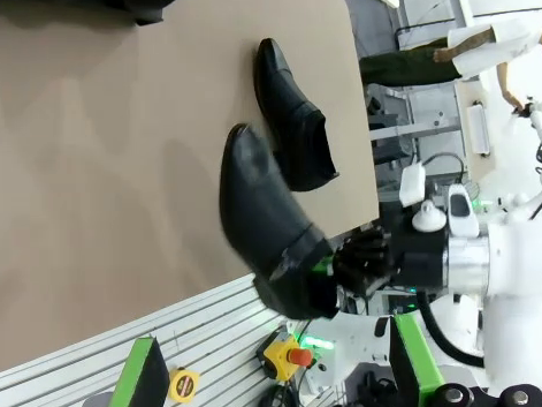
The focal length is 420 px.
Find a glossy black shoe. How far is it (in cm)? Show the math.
Location: (296, 121)
Endpoints: (268, 38), (316, 187)
Size in the image = √((316 - 268)² + (187 - 38)²) = 157 px
Real size ≈ 27.1 cm
Depth = focal length × real size / size in the image = 420 × 27.1 / 157 = 72.5 cm
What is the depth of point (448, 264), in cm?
45.3
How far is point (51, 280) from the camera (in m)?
0.40
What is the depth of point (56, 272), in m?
0.41
